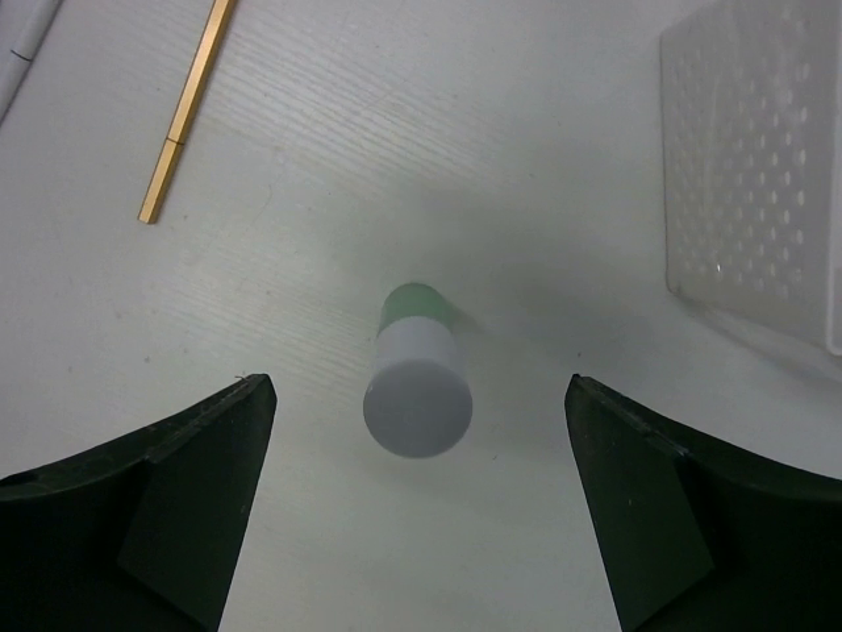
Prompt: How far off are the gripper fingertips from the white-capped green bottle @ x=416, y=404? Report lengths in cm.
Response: 1 cm

